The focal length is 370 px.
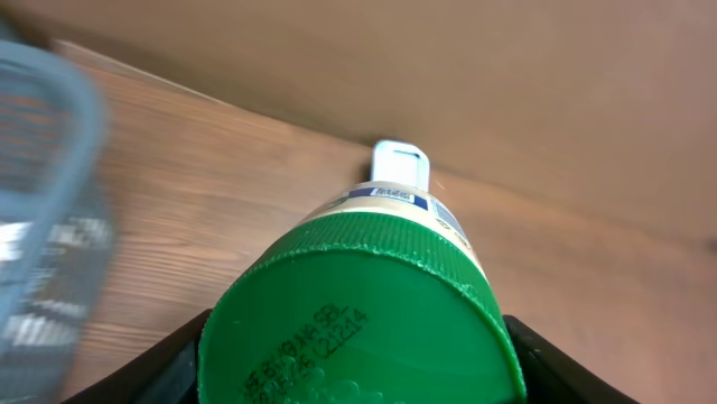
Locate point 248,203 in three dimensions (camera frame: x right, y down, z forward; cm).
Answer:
(-17.8, 0.1, 58.0)

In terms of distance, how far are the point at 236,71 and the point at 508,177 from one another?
54.6cm

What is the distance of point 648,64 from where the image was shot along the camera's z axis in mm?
468

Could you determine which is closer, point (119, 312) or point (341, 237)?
point (341, 237)

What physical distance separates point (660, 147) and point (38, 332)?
905 mm

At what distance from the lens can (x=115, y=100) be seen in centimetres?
57.8

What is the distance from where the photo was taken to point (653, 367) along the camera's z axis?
28.05 inches

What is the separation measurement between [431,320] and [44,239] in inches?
11.58

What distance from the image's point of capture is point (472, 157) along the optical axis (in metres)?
0.70

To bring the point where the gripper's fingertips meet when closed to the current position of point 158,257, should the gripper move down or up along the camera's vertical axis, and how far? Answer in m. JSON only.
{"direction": "down", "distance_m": 0.042}

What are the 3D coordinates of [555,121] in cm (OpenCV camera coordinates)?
(31.4, -13.1, 58.2)

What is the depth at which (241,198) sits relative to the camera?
580mm

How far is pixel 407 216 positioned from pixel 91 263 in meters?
0.51

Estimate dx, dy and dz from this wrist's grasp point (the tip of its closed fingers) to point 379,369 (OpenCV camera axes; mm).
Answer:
(5, -2, -25)

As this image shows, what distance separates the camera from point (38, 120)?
326 millimetres

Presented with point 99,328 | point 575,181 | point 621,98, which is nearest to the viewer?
point 99,328

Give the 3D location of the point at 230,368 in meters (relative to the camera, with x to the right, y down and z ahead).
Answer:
(-0.026, 0.033, 0.073)

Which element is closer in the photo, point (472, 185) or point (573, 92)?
point (573, 92)

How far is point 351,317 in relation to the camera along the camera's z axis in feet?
0.22

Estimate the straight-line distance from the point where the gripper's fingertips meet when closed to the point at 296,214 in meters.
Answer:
0.51

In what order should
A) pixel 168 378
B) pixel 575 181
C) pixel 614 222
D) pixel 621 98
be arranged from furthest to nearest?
pixel 614 222
pixel 575 181
pixel 621 98
pixel 168 378

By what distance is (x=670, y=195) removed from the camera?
713 mm

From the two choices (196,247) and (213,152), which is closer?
(196,247)

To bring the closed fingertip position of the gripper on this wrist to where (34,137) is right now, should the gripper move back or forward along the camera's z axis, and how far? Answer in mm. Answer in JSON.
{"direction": "forward", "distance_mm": 254}

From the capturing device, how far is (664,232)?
0.84 metres

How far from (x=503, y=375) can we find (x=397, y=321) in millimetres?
24

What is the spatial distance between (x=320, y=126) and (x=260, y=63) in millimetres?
156
